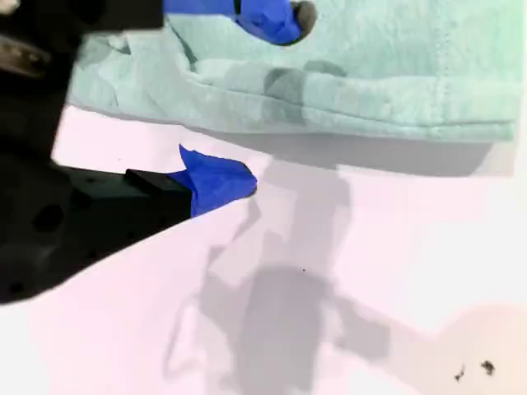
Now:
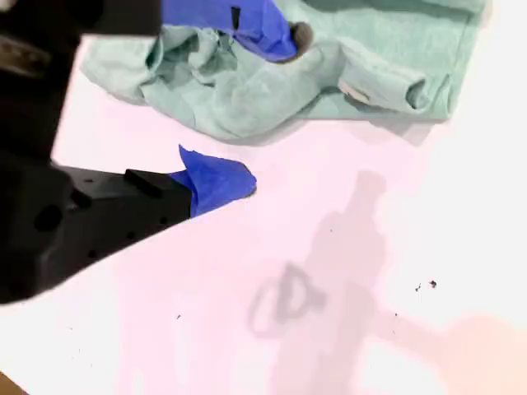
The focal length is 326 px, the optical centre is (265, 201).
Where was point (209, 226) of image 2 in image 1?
[144, 293]
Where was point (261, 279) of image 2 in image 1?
[206, 377]
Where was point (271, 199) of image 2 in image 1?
[227, 253]
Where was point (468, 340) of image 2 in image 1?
out of view
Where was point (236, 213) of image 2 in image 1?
[180, 274]
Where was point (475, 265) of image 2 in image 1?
out of view
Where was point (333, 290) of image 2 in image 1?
out of view
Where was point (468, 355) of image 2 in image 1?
out of view
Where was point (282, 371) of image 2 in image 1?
out of view
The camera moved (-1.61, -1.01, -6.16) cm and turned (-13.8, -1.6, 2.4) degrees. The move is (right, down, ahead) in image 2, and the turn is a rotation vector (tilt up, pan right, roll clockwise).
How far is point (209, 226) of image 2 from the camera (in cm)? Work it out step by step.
In image 1: (144, 293)
Lens distortion: small
Corrected for the turn = (144, 293) rotated by (13.8, 1.6, -2.4) degrees = (161, 216)
Shift in x = 161 - 209 = -48 px
Pixels from centre = 161 - 265 = -104 px
Depth = (focal length * move right - pixels from centre * move ahead) / shift = (326 * (-1.61) - (-104) * (-6.16)) / (-48) = (-524.86 - 640.64) / (-48) = -1165.5 / (-48) = 24.3 cm
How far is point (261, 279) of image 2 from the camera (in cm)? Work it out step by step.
In image 1: (206, 377)
Lens distortion: small
Corrected for the turn = (206, 377) rotated by (13.8, 1.6, -2.4) degrees = (225, 287)
Shift in x = 225 - 261 = -36 px
Pixels from centre = 225 - 265 = -40 px
Depth = (focal length * move right - pixels from centre * move ahead) / shift = (326 * (-1.61) - (-40) * (-6.16)) / (-36) = (-524.86 - 246.4) / (-36) = -771.26 / (-36) = 21.4 cm
